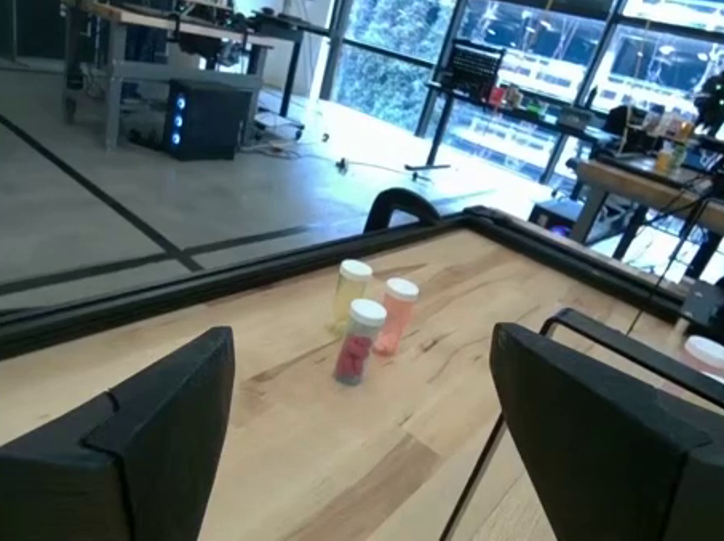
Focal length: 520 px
- How far would the fingers have to move in a straight line to touch the small medicine bottle @ (368, 315)?
A) 26.0 centimeters B) 71.1 centimeters C) 117.5 centimeters D) 43.0 centimeters
- A
- distance from fingertips to the cap @ (400, 288)?
A) 59.8 centimeters B) 32.3 centimeters C) 17.4 centimeters D) 9.4 centimeters
- B
